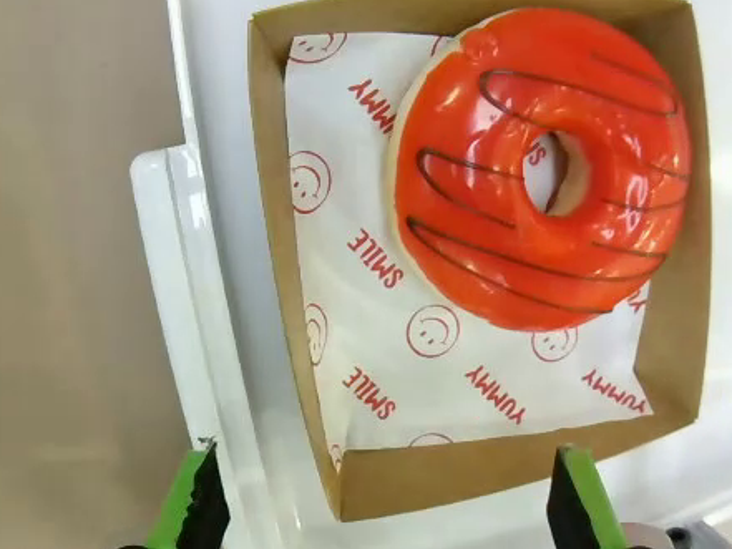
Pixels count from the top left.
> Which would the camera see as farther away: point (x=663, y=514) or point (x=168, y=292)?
Point (x=663, y=514).
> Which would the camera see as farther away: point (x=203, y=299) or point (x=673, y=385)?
Point (x=673, y=385).
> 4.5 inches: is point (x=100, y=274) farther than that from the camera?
Yep.
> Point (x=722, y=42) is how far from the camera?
Approx. 7.5 inches.
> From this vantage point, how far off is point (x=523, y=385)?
Approx. 8.0 inches.
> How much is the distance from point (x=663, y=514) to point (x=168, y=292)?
Approx. 8.3 inches.
